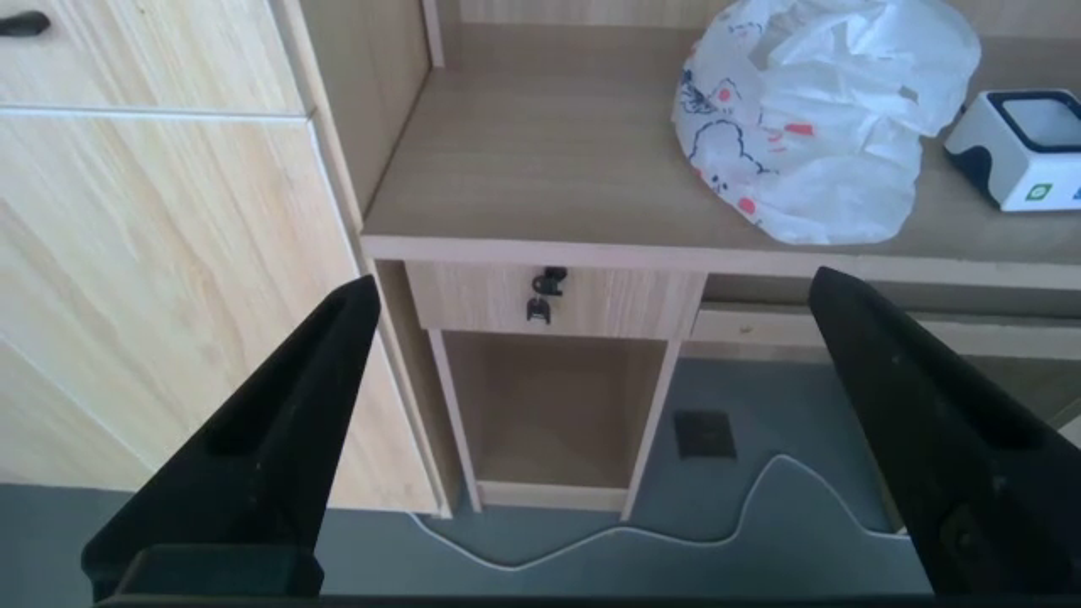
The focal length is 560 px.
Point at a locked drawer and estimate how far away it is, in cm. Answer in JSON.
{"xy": [602, 303], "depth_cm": 53.5}
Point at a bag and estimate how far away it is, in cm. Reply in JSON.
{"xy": [823, 78], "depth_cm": 39.2}
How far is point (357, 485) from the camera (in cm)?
83.5
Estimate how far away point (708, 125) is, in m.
0.495
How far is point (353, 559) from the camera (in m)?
0.924
